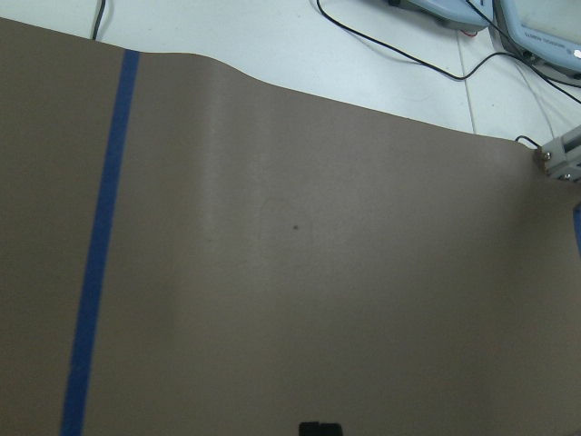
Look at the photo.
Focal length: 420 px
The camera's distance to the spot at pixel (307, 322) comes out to 26.8 cm.
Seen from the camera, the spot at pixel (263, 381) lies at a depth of 24.6 cm.
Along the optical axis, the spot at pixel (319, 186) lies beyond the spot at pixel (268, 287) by 4.0 cm.
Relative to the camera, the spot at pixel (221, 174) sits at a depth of 28.4 cm.
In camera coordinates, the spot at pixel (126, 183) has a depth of 25.9 cm.
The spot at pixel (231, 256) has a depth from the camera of 26.6 cm.
